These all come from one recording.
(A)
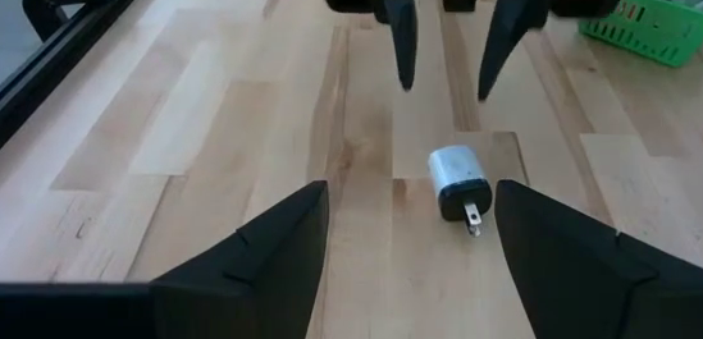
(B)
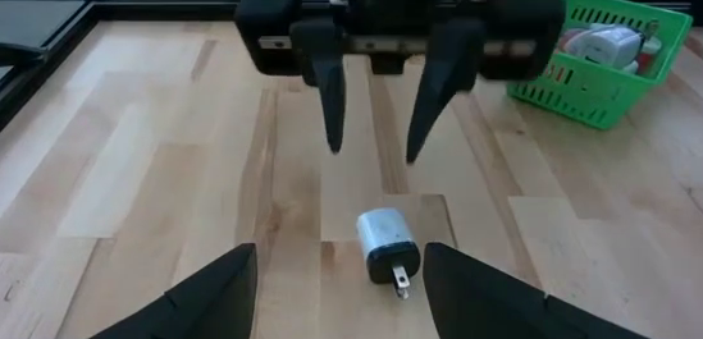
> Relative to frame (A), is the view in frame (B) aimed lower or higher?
higher
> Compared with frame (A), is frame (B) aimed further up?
yes
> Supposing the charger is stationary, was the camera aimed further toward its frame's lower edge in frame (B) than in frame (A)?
no
